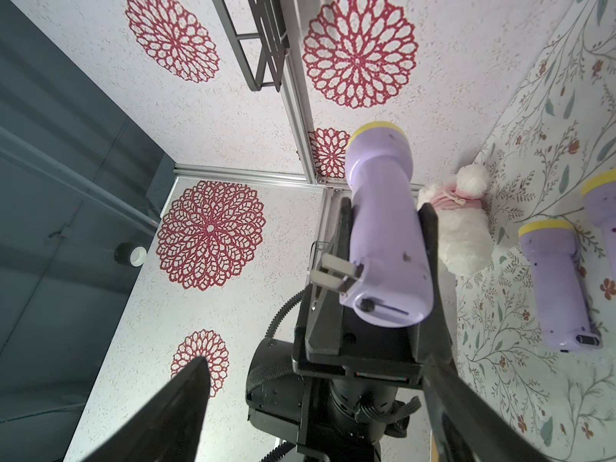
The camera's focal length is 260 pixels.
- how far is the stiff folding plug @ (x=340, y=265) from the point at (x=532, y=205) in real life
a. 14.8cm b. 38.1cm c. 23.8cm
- b. 38.1cm
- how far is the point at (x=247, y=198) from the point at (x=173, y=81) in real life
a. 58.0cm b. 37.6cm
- b. 37.6cm
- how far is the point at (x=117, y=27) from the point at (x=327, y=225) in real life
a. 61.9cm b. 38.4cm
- a. 61.9cm
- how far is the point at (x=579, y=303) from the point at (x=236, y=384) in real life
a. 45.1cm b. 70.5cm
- b. 70.5cm
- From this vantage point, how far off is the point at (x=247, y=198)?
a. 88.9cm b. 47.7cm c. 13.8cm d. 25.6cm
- a. 88.9cm
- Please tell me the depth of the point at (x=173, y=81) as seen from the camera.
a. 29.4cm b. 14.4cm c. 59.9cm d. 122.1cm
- c. 59.9cm
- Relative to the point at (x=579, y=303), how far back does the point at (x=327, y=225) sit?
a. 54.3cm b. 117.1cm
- a. 54.3cm
